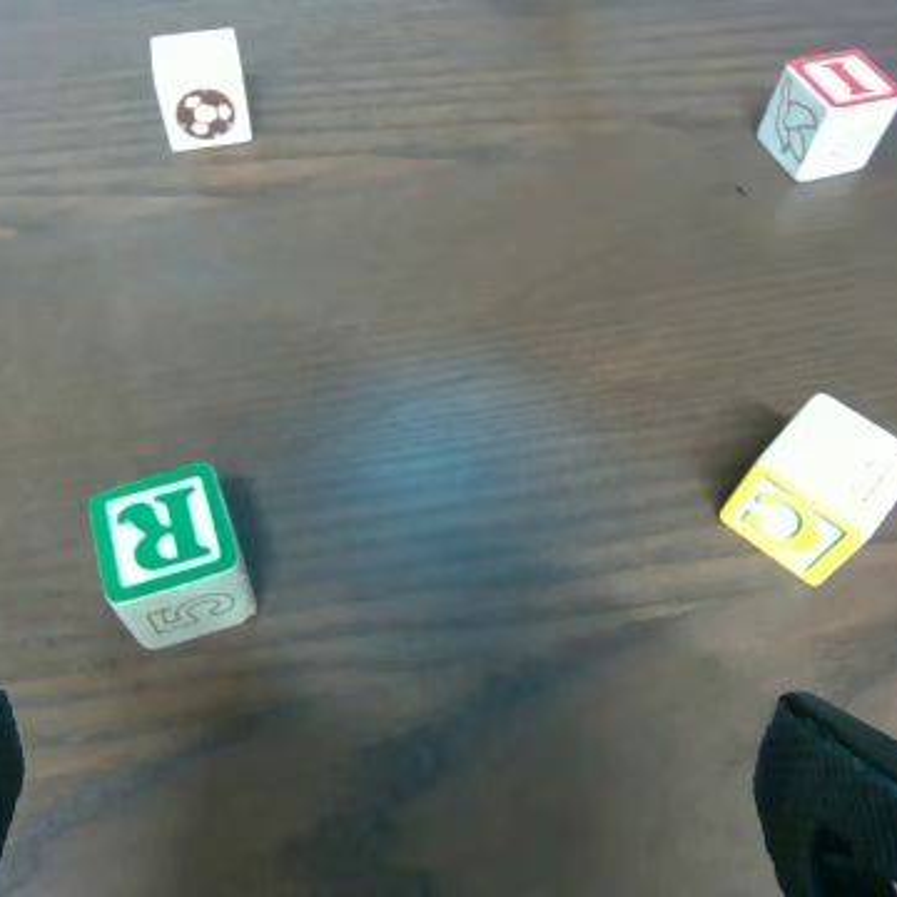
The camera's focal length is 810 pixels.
1. With the photo rotated by two full turns, is the soccer-ball block near 198,90 to the right or left of the yellow-sided block near 823,489?
left
2. Which way in the image would the yellow-sided block near 823,489 need to slide to cover the soccer-ball block near 198,90, right or left?
left
3. If this image were a map with north pointing up, which of the soccer-ball block near 198,90 or the yellow-sided block near 823,489 would lie further north?
the soccer-ball block
